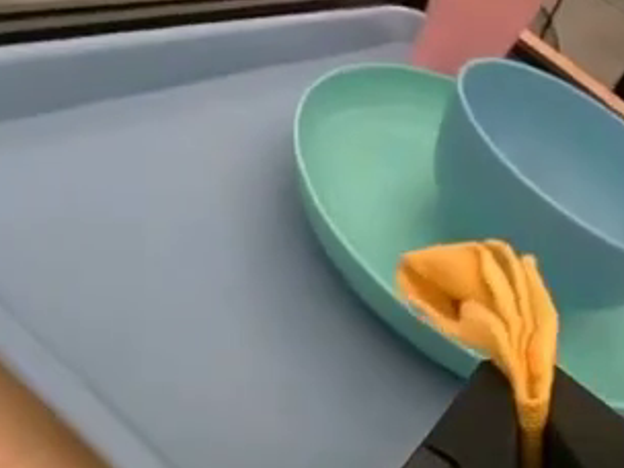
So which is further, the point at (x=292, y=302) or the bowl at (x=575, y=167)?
bowl at (x=575, y=167)
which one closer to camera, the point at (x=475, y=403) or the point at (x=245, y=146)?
point at (x=475, y=403)
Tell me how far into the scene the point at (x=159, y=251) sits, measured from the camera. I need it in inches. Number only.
11.7
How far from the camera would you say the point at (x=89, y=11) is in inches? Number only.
15.2
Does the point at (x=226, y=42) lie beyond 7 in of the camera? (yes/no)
yes
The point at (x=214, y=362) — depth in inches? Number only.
10.4
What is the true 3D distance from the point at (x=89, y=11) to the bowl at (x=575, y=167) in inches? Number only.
11.4
